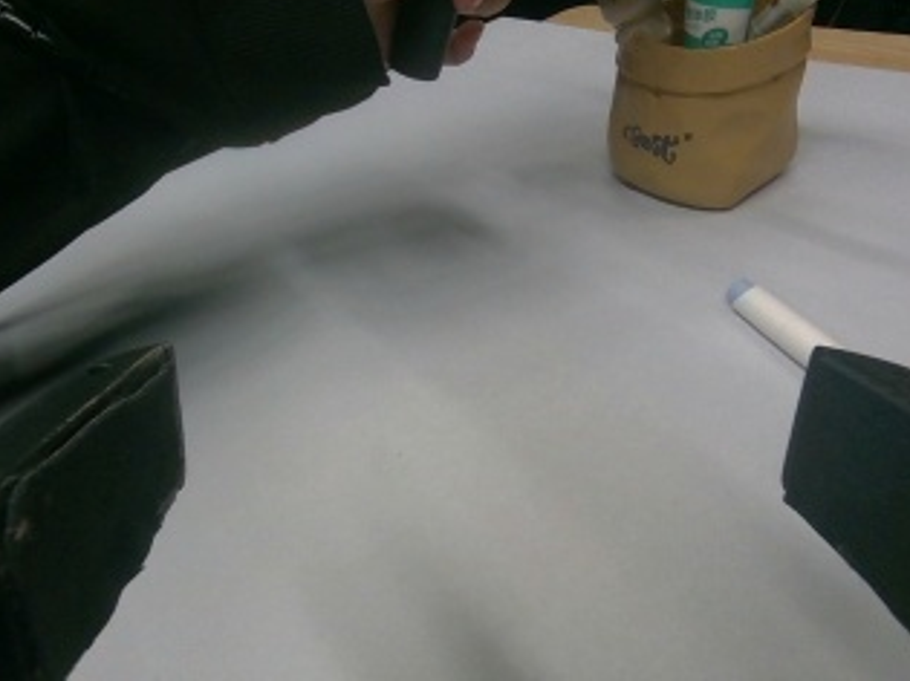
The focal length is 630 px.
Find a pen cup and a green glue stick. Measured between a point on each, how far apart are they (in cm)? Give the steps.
Pen cup: at (706, 99), depth ~ 25.9 cm
Green glue stick: at (726, 24), depth ~ 24.9 cm
Offset in the image plane ~ 2.7 cm
Depth offset = 25.9 - 24.9 = 1.0 cm
Total distance = sqrt(offset in the image plane**2 + depth offset**2) = sqrt(2.7**2 + 1.0**2) = 2.9 cm
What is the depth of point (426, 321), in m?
0.284
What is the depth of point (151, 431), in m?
0.078
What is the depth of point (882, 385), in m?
0.074
